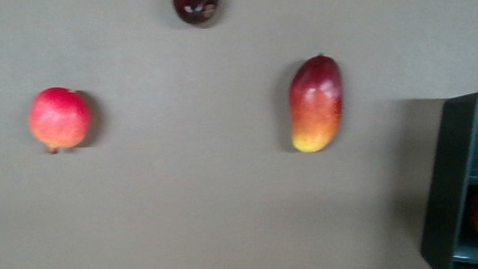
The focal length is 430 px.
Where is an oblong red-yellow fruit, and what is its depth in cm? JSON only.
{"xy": [315, 103], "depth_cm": 52.5}
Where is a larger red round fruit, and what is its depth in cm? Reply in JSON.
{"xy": [60, 119], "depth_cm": 53.3}
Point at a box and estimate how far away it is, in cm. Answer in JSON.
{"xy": [446, 177], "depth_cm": 53.4}
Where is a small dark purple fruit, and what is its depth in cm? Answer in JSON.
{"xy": [194, 0], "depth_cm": 52.7}
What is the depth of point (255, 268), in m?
0.612
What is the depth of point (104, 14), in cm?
58.3
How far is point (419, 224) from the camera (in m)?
0.592
